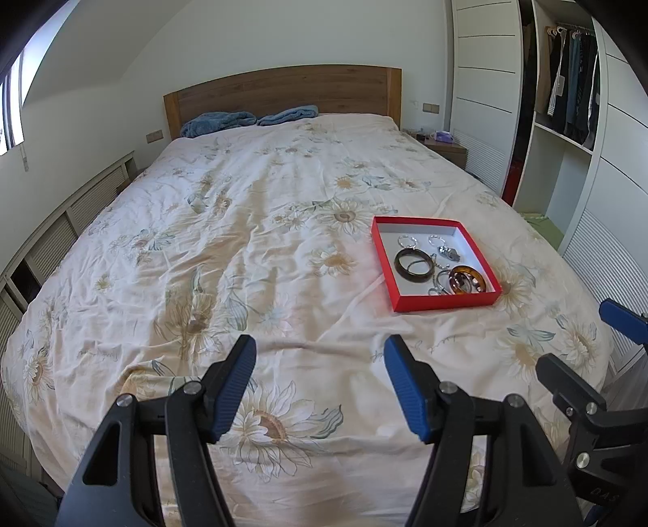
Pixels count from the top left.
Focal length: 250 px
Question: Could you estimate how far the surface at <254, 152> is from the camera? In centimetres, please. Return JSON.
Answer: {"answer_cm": 102.0}

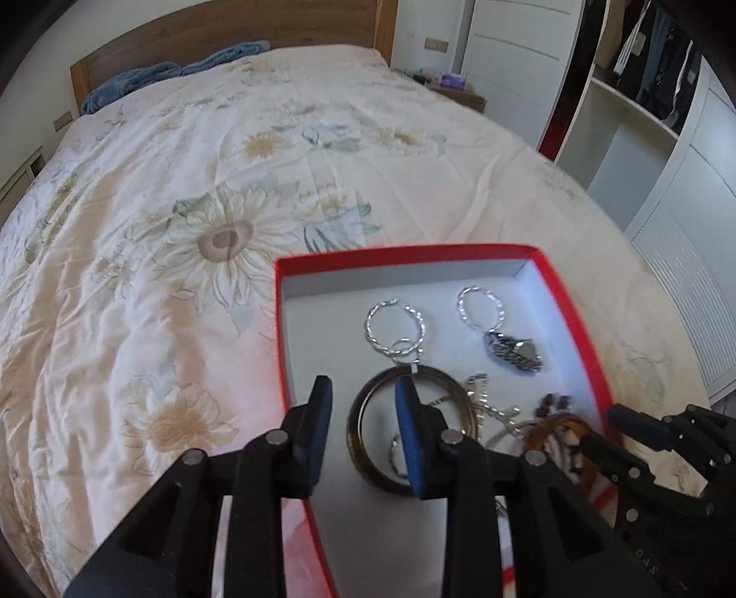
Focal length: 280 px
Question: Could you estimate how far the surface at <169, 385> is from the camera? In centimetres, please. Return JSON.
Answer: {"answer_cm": 14.7}

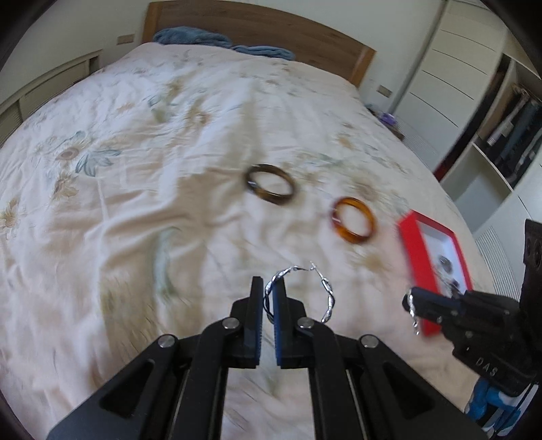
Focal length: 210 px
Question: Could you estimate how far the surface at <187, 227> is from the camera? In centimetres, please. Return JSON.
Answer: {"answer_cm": 20.1}

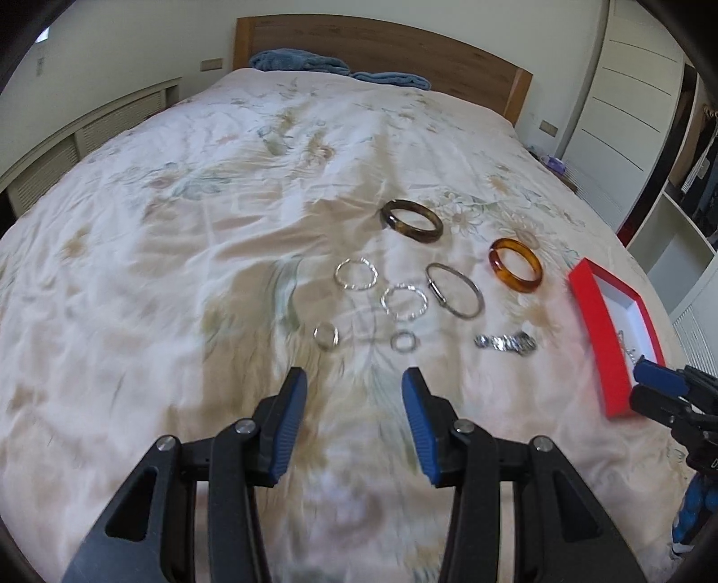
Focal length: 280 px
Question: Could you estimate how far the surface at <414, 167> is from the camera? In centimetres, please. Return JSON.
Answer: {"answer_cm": 42.8}

